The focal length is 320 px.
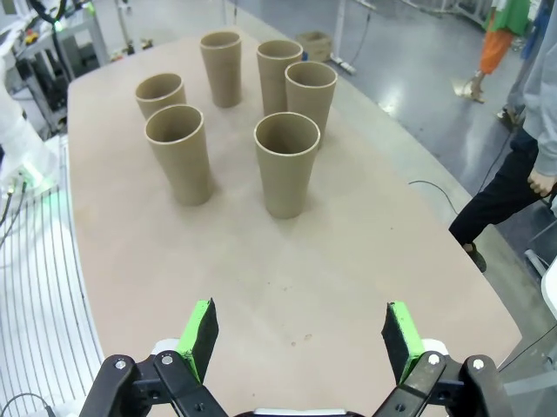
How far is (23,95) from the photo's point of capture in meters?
1.623

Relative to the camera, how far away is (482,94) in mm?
2358

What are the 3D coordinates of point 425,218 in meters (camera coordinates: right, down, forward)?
(0.265, -0.005, 0.521)

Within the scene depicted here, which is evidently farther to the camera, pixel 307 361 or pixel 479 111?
pixel 479 111

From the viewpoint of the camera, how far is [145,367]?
90 mm

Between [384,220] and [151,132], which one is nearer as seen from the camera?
[151,132]

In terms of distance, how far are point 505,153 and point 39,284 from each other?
9.120 ft

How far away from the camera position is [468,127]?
6.784 feet

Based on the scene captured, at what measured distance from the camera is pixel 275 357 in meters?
0.399

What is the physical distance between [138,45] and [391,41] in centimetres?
252.0

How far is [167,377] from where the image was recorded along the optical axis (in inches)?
3.24

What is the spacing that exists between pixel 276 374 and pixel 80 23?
7.747 feet

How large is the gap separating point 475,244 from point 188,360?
1818mm

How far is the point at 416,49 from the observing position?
9.016ft

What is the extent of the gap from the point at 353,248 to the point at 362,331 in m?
0.136

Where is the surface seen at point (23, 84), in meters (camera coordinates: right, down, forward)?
(-1.888, -1.012, 1.593)

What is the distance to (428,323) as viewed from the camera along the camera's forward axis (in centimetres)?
41.9

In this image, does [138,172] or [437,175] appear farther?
[437,175]

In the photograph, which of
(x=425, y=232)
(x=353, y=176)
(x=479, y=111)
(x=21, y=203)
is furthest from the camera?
(x=479, y=111)

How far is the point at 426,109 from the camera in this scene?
2.151 meters

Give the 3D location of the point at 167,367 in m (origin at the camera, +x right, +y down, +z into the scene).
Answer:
(-0.034, 0.046, 0.086)

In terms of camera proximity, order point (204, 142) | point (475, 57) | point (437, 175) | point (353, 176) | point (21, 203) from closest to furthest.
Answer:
point (204, 142)
point (353, 176)
point (21, 203)
point (437, 175)
point (475, 57)

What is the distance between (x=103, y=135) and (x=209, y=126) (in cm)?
26.5
